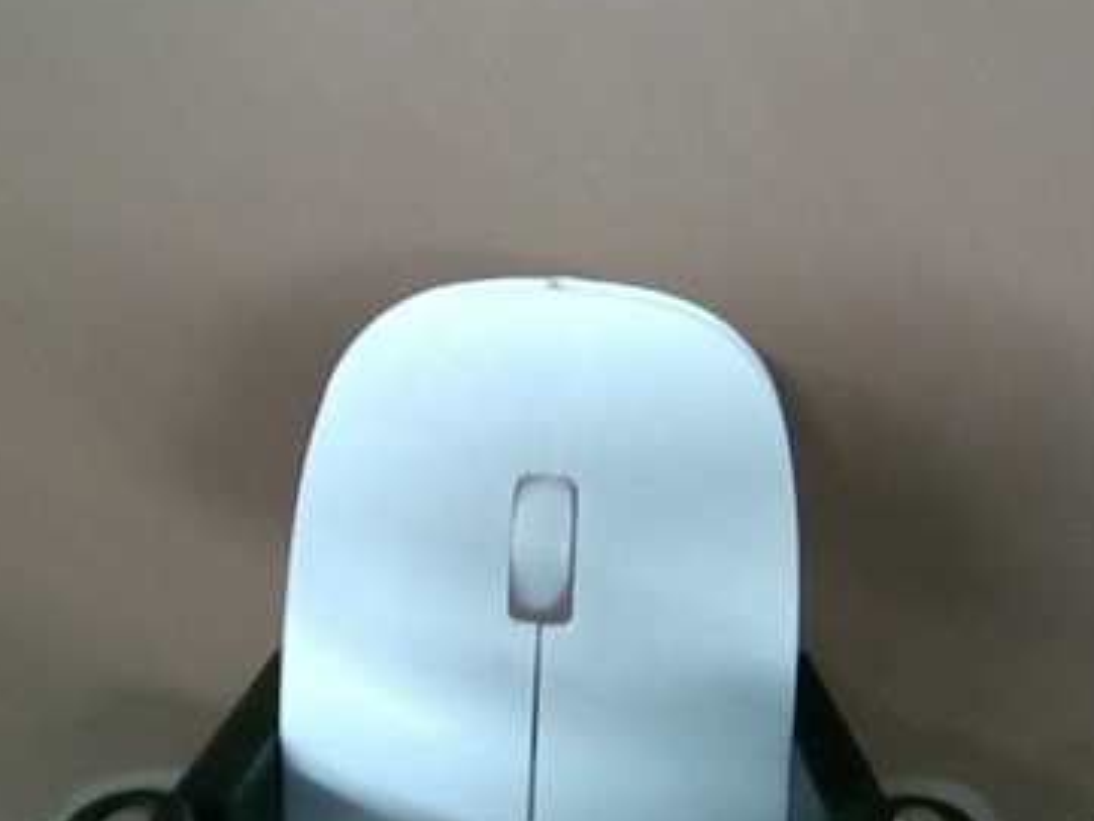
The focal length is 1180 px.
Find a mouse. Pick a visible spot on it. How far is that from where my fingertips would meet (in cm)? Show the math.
Where the fingertips would meet: at (541, 708), depth ≈ 16.4 cm
Mouse: at (534, 707), depth ≈ 13.2 cm
Ahead = object depth - fingertip depth = 13.2 - 16.4 = -3.2 cm
Right of the fingertips ≈ 0.1 cm
Down from the fingertips ≈ -1.2 cm
Total distance = sqrt(ahead^2 + right^2 + down^2) = sqrt((-3.2)^2 + 0.1^2 + (-1.2)^2) = 3.4 cm
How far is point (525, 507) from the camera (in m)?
0.134
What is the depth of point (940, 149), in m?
0.148
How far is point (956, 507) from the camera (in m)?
0.153
